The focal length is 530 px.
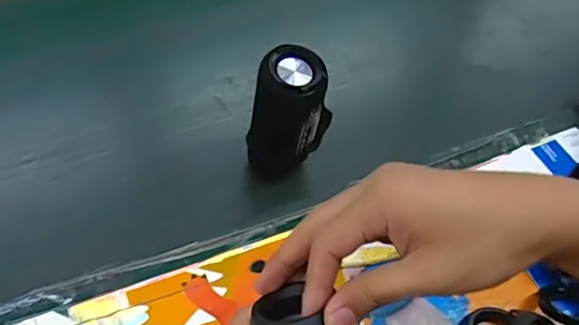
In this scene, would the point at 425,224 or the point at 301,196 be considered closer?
the point at 425,224

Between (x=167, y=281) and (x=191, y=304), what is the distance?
0.033 m

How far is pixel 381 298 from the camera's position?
0.299m

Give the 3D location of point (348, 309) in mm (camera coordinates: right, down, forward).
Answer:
(33, 85, 301)

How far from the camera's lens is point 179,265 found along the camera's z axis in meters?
0.496

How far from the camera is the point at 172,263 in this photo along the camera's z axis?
0.496 meters

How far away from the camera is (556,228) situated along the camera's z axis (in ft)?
0.957

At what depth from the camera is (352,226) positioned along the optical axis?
0.300 metres

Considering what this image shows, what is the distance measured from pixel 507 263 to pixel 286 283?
13.8cm

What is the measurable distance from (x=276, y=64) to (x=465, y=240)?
0.889 feet

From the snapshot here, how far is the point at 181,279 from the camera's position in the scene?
488mm

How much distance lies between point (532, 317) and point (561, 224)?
20.9 centimetres

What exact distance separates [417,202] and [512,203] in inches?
2.19

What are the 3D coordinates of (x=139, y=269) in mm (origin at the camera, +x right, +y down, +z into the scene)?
(-145, 102, 491)

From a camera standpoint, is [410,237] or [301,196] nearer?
[410,237]

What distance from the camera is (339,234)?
11.93 inches

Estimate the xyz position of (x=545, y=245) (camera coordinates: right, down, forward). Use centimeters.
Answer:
(13.7, 4.6, 29.0)

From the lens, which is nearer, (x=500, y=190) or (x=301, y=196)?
(x=500, y=190)

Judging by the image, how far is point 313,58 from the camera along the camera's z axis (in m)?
0.502

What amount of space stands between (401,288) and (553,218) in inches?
3.53

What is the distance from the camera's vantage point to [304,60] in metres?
0.500
